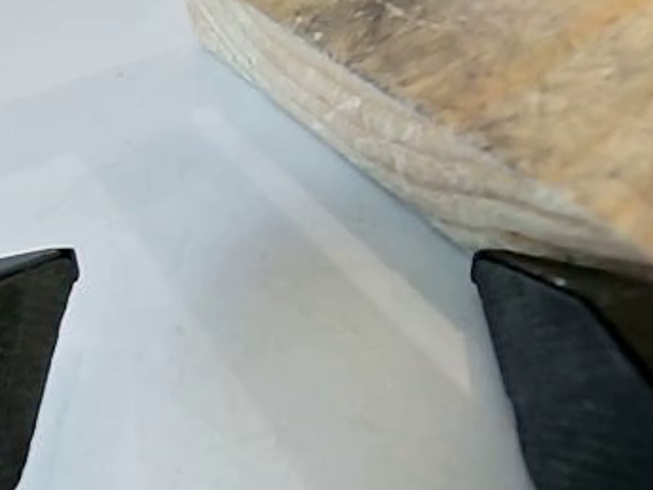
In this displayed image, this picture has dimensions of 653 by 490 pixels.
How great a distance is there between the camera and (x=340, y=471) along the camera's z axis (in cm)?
9.1

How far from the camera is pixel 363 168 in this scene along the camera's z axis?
0.422 ft

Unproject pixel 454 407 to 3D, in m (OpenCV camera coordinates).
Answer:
(0.020, 0.026, 0.096)

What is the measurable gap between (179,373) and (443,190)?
60 mm

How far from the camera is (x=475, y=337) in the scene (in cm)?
10.3

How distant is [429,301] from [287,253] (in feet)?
0.099

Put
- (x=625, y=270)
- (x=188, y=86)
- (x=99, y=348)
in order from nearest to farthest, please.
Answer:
(x=625, y=270) → (x=99, y=348) → (x=188, y=86)

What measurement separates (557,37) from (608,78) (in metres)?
0.014

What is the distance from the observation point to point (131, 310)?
0.115 metres

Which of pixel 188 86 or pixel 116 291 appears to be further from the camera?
pixel 188 86

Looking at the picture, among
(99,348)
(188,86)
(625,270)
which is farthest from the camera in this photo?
(188,86)

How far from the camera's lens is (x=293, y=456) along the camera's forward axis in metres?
0.093

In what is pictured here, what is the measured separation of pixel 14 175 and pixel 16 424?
9.3 centimetres

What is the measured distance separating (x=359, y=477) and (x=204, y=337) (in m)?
0.039

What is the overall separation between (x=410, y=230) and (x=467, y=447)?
1.71 inches

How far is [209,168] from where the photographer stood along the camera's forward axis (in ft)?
0.455

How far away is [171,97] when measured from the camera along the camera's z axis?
0.519 feet

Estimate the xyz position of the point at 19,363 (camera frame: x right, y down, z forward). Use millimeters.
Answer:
(-42, 16, 76)

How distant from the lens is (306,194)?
12.9cm

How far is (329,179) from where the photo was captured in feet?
0.429

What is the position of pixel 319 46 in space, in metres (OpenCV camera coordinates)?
(-0.001, -0.041, 0.117)

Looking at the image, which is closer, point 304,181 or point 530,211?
point 530,211

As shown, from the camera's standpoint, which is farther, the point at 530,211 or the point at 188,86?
the point at 188,86
